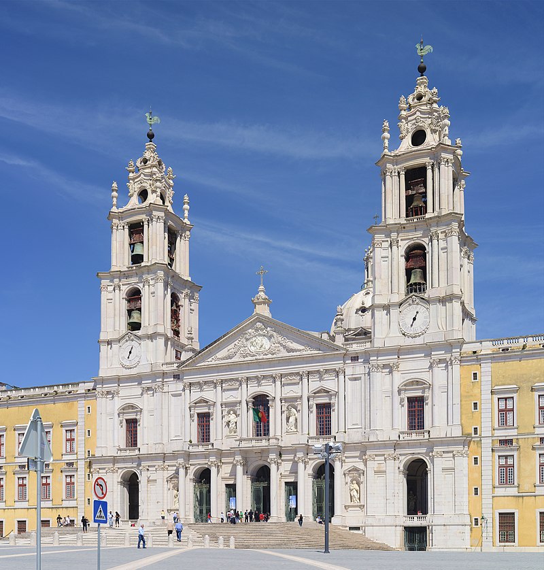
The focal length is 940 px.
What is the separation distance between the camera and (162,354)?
66.4m

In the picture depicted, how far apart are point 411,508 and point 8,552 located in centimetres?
2562

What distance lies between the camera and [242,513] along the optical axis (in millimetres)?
60531

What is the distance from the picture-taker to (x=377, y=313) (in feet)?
196

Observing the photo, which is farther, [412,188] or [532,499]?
[412,188]

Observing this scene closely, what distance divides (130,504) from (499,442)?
90.6 ft

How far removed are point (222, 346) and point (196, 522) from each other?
1191cm

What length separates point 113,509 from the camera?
6556 cm

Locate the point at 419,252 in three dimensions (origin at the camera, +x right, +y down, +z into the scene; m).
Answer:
(9.57, -2.13, 60.53)

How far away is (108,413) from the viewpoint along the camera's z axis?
67.3 metres

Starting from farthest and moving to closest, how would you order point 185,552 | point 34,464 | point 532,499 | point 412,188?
point 412,188
point 532,499
point 185,552
point 34,464

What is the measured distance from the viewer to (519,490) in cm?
5325

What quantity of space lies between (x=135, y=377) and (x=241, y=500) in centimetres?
1222

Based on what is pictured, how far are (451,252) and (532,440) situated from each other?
12445 millimetres

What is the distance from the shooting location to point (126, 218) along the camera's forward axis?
70312mm

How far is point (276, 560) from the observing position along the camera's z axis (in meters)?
38.1

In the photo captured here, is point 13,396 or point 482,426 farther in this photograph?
point 13,396

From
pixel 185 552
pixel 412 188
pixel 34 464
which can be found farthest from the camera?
pixel 412 188

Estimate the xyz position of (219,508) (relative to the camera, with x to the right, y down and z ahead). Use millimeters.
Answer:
(-3444, 14788, 61906)

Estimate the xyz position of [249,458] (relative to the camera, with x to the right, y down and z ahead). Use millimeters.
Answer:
(-1457, 11456, 61656)

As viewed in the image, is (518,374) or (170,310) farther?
(170,310)

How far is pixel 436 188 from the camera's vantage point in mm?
60281

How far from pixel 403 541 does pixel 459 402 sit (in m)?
8.89
